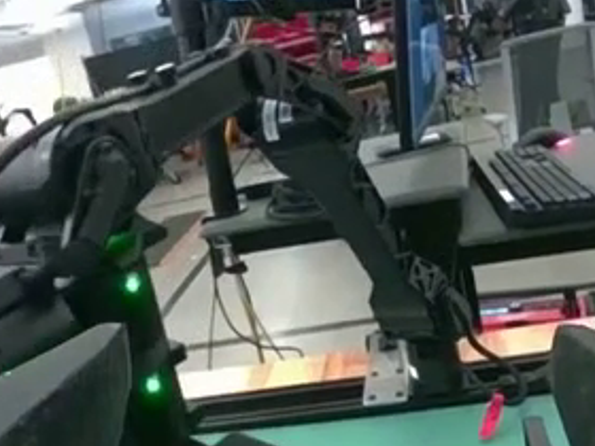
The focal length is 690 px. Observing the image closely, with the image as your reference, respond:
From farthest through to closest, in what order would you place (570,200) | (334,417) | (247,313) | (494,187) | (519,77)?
(519,77)
(247,313)
(494,187)
(570,200)
(334,417)

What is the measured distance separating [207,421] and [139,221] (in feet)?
1.638

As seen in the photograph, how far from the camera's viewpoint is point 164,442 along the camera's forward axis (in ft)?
1.266

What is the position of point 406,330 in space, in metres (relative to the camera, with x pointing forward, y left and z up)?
(0.719, -0.113, -0.112)

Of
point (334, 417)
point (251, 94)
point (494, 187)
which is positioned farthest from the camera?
point (494, 187)

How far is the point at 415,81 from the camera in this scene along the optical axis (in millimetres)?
1088

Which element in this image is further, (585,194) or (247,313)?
(247,313)

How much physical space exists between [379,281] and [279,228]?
1.668 feet

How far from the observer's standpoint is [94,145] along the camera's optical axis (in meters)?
0.335

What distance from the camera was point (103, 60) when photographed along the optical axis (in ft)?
17.212

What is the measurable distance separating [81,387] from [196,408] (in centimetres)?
81.0

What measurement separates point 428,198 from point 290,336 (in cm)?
210.6

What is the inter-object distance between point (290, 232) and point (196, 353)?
1.991 metres

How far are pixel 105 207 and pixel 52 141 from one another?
0.142 feet

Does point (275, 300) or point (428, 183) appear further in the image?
point (275, 300)

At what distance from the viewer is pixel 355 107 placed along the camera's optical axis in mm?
543

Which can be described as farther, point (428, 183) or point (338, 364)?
point (428, 183)

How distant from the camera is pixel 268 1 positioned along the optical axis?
1232 mm

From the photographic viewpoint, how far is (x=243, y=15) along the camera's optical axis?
3.992 ft

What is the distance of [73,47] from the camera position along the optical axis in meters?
5.425

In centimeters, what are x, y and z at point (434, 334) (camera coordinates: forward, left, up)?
(73.1, -14.4, -11.8)

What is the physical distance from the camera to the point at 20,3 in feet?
17.277

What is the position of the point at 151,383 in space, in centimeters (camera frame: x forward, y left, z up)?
(37.7, 8.1, -8.9)
